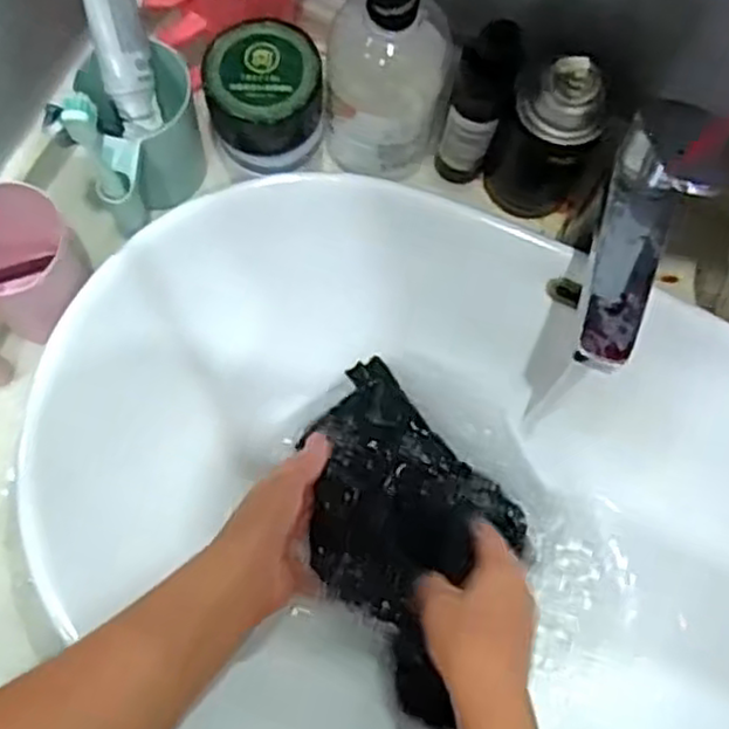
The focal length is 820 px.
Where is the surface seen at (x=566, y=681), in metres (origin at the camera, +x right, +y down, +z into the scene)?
(0.146, 0.229, 0.585)

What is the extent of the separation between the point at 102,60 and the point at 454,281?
0.286 meters

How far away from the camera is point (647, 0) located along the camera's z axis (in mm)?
540

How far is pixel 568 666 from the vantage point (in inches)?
23.22

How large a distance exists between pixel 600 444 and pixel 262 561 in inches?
11.15

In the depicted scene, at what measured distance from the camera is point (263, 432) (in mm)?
617

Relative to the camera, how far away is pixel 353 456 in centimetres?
60.8

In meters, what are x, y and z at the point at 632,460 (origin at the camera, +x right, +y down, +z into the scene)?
(0.194, 0.070, 0.602)

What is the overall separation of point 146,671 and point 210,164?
1.242ft

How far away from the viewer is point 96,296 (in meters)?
0.529

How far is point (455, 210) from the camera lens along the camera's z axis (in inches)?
23.85

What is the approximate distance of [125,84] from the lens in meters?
0.520

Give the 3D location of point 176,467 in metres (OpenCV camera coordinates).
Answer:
(-0.138, 0.075, 0.587)

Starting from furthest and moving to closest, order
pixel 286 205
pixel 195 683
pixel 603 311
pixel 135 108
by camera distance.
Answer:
pixel 286 205
pixel 135 108
pixel 603 311
pixel 195 683

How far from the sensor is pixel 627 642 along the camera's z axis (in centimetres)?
57.7

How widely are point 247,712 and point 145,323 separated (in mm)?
266

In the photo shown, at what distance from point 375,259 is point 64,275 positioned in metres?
0.232

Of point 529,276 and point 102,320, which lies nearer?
point 102,320

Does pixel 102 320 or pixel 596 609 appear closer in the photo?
pixel 102 320

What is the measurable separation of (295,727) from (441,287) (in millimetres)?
329

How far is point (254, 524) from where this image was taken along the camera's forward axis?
470 millimetres

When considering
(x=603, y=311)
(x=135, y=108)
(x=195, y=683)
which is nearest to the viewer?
(x=195, y=683)

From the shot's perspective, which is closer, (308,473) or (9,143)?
(308,473)
